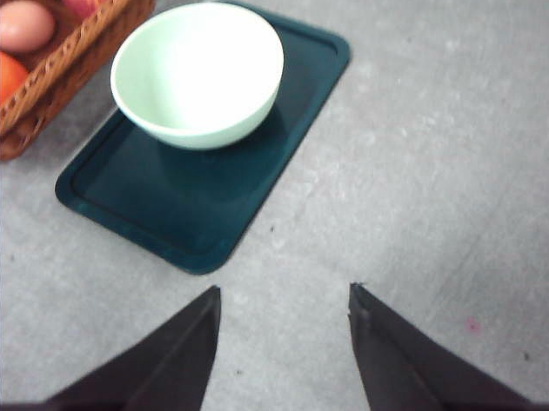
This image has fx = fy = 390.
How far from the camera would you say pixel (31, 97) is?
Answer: 31 centimetres
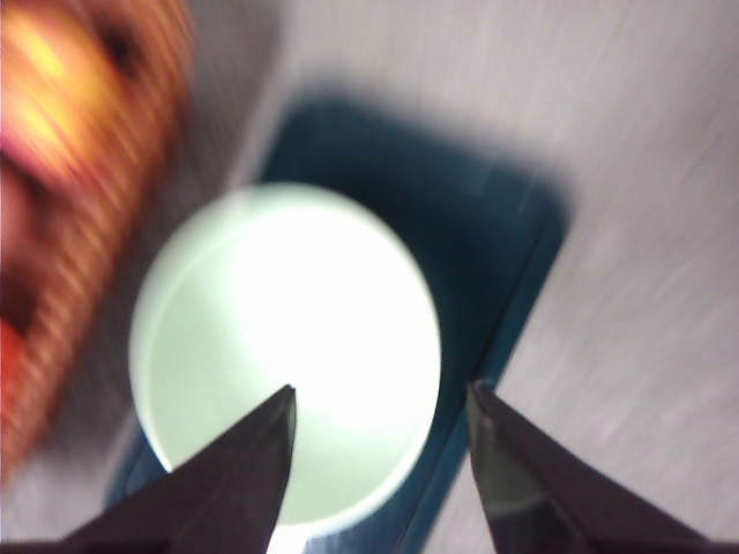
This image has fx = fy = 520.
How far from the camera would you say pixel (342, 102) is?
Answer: 27 centimetres
